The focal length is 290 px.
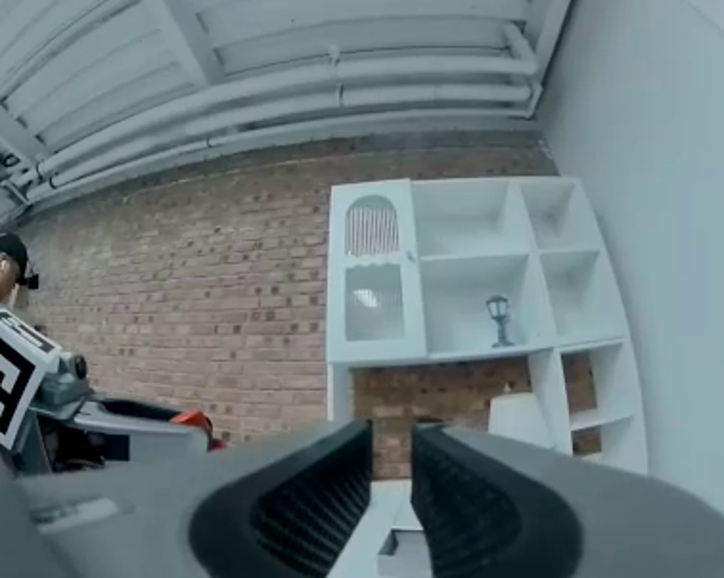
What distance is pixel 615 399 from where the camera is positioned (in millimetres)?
778

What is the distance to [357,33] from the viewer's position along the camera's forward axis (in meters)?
1.316

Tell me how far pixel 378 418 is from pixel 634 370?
0.942m

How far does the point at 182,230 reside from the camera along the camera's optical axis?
1.540 m

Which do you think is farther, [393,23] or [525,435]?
[393,23]

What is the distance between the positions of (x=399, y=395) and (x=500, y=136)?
1.556 meters

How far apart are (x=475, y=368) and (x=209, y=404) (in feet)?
3.810

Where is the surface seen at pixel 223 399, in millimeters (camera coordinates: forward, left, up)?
(1199, 616, -489)

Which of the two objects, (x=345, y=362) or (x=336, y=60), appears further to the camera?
(x=336, y=60)

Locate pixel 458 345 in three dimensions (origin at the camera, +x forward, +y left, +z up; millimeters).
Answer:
(1065, -368, -221)

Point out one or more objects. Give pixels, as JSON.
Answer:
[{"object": "box", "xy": [397, 552]}]

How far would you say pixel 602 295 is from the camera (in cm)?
86.2

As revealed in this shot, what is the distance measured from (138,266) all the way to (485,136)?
86.87 inches

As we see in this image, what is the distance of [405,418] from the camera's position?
42.63 inches

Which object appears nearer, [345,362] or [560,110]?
[345,362]

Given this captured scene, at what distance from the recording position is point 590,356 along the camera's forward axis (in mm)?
949

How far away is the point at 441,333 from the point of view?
42.85 inches

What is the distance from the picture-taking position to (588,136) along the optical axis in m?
1.023
